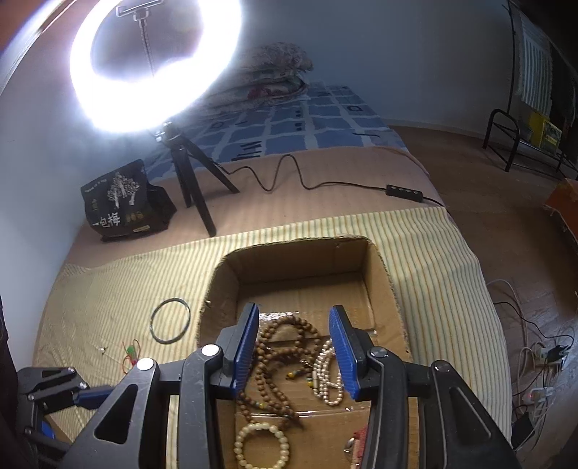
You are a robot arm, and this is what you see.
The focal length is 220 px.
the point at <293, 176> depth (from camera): 42.8 cm.
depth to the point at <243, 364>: 8.0 cm.
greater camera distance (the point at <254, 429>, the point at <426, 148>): The point at <426, 148>.
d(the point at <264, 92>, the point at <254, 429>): 114.4 cm.
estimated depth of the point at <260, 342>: 21.8 cm.
